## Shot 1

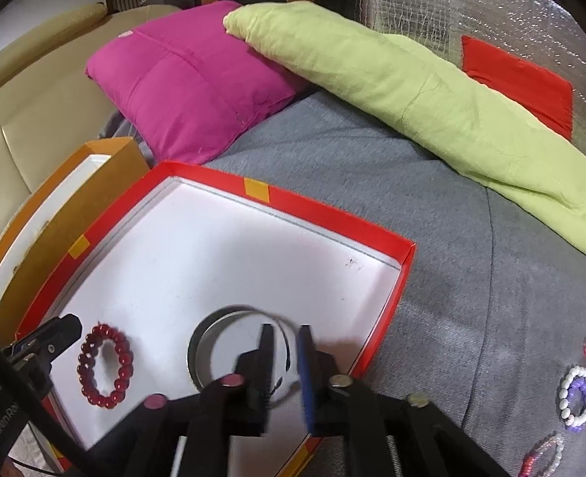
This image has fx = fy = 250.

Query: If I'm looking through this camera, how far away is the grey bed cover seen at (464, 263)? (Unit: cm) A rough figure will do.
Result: 18cm.
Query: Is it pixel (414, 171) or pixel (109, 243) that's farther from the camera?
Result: Pixel (414, 171).
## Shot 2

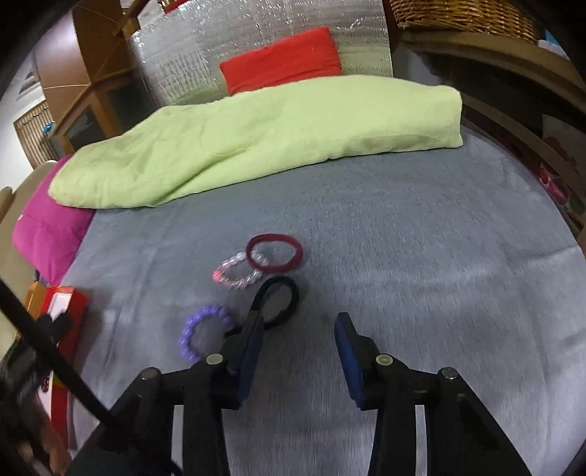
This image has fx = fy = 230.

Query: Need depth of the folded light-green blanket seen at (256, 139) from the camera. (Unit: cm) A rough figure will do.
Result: 30cm.
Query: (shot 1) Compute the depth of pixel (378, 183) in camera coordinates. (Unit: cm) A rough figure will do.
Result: 24cm.
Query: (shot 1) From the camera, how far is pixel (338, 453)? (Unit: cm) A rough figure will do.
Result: 10cm.
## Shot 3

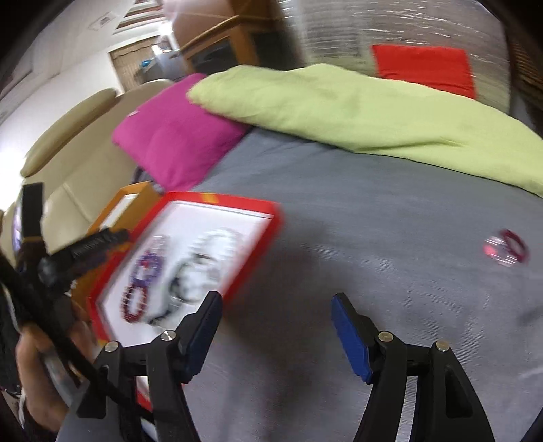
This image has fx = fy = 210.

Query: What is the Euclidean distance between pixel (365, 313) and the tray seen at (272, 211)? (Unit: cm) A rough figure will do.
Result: 15cm.
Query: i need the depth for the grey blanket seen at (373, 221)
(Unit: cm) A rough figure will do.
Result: 22cm.
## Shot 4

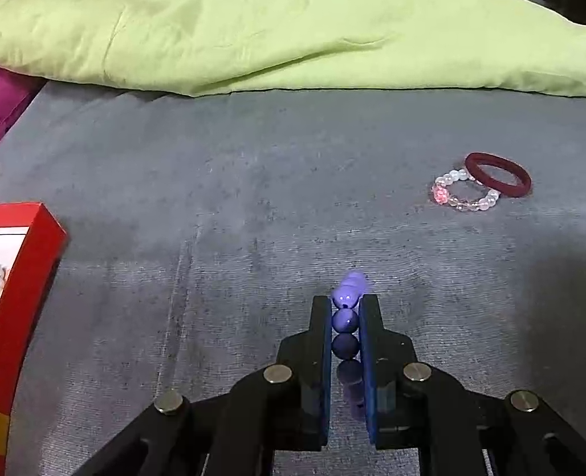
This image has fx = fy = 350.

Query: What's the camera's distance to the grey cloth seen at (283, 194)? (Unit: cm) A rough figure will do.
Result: 23cm.
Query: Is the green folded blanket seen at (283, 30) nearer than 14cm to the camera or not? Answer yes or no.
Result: No.
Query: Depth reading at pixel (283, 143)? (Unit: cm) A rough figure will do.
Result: 26cm.
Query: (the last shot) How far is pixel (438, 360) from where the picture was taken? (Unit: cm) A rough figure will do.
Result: 14cm.
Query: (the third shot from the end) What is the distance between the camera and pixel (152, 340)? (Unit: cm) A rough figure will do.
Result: 18cm.
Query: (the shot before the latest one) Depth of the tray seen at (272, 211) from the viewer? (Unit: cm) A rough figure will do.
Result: 23cm.
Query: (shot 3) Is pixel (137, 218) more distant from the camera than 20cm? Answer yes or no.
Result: Yes.
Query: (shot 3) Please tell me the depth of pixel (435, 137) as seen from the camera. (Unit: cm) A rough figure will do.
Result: 23cm.
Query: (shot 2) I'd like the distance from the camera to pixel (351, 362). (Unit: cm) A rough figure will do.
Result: 8cm.
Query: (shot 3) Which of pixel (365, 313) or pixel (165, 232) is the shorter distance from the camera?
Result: Pixel (365, 313).
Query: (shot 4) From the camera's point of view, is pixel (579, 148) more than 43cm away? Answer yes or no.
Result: No.
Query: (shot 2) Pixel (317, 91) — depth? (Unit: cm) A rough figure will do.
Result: 29cm.
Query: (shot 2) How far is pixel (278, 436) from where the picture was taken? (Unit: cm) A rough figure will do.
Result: 11cm.
